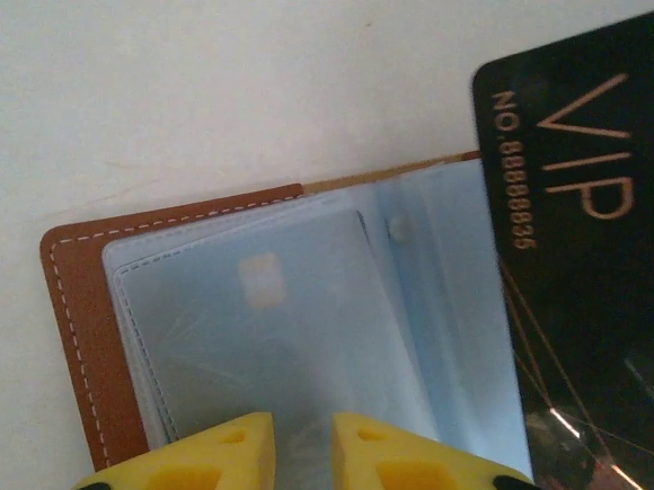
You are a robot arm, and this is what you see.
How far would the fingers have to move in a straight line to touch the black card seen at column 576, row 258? 61 millimeters
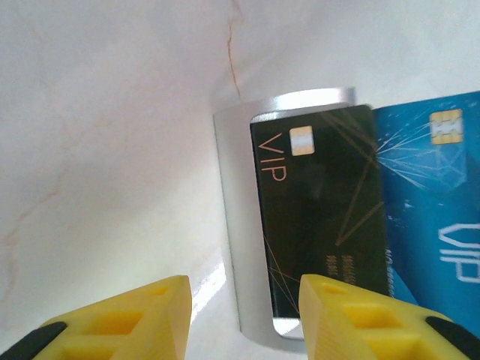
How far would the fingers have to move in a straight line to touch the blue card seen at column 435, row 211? 72 millimeters
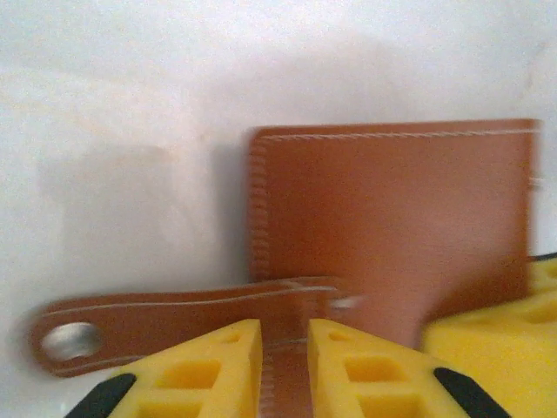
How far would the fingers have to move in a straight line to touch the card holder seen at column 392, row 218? 43 millimeters
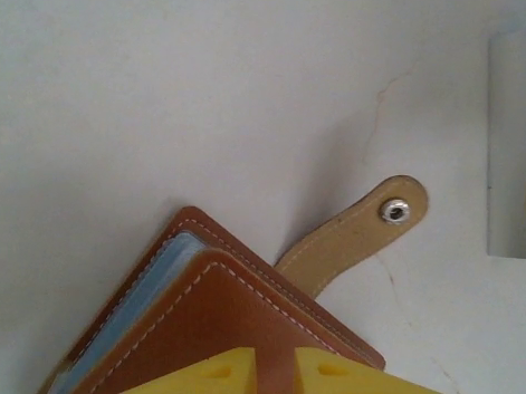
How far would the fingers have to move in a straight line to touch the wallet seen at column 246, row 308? 15 millimeters
